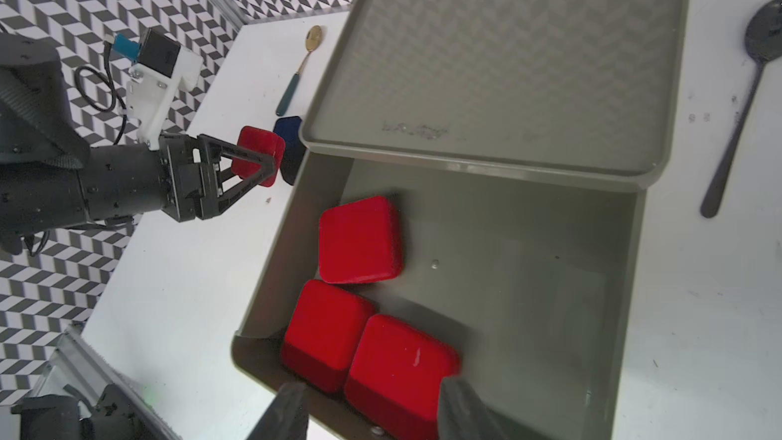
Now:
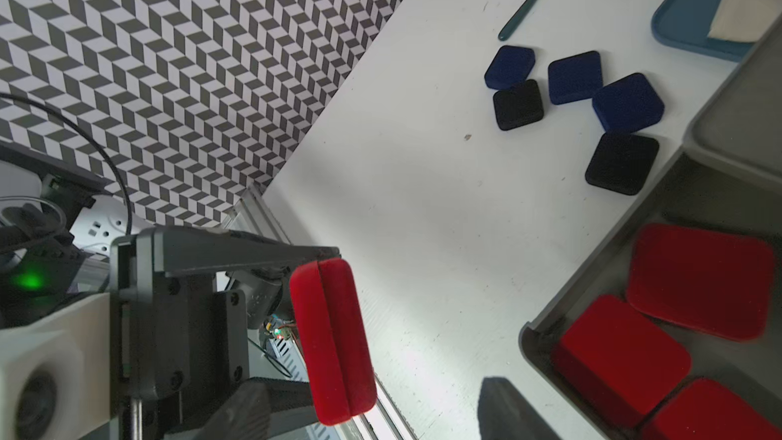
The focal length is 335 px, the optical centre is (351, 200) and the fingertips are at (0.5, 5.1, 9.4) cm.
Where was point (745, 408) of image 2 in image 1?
[398, 326]
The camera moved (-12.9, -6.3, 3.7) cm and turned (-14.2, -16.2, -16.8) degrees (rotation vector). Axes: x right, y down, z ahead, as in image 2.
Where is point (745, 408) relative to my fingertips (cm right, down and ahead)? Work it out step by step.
In image 1: (398, 326)
Lens distortion: small
Corrected for the turn = (398, 326) rotated by (14.2, 16.2, 16.8) degrees = (466, 265)
Parallax in x = 466 - 745 = -279 px
Pixels from centre = 466 - 351 = 115 px
Depth = (focal length · move right - pixels from centre · move ahead) / parallax = (335 · (-12.9) - 115 · 3.7) / (-279) = (-4321.5 - 425.5) / (-279) = -4747 / (-279) = 17.0 cm
Right of the camera ≈ 20.2 cm
Down from the camera ≈ 10.0 cm
From the fingertips = (right, down, depth) - fingertips = (20.2, 10.0, 17.0) - (0.5, 5.1, 9.4) = (19.7, 4.9, 7.6) cm
Between the fingers? no
